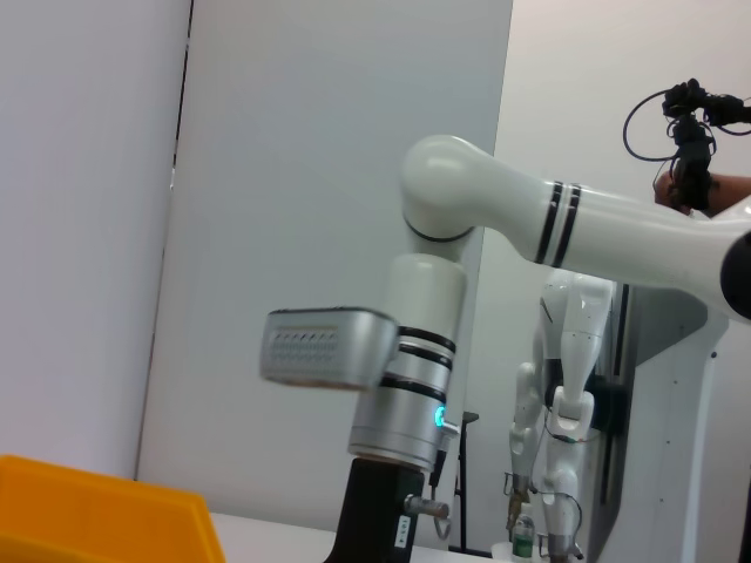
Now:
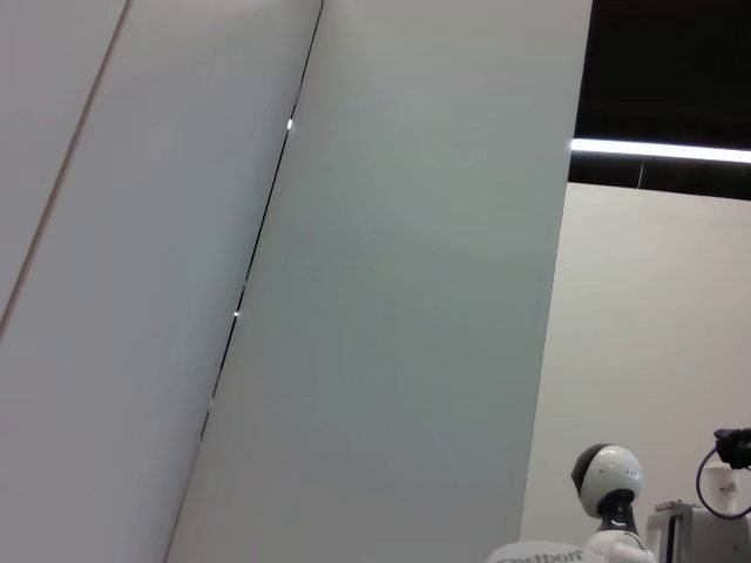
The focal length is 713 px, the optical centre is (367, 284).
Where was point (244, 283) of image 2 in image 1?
[186, 49]
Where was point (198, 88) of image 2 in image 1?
out of view
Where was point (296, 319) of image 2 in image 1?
[246, 85]
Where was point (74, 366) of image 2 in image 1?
[21, 152]
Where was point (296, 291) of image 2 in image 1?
[242, 54]
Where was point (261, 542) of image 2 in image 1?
[241, 303]
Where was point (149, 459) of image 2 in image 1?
[120, 237]
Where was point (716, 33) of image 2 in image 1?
out of view
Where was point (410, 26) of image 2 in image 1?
out of view
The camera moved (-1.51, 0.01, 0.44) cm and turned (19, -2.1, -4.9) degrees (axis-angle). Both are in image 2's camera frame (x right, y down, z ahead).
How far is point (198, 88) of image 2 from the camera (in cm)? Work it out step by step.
Match in image 1: out of view, so can't triangulate
Estimated depth ≈ 76.7 cm
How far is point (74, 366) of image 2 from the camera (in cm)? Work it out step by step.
Match in image 1: (21, 152)
Lens distortion: small
Without the rotation = (21, 152) rotated by (-19, 2.1, 4.9) degrees = (59, 363)
Disparity in x = 59 − 74 = -15 px
Pixels from centre = 59 − 367 = -308 px
Depth = (focal length × move right − pixels from centre × move ahead) ÷ disparity = (713 × (-1.51) − (-308) × 0.44) ÷ (-15) = (-1076.63 − (-135.52)) ÷ (-15) = -941.11 ÷ (-15) = 62.7 cm
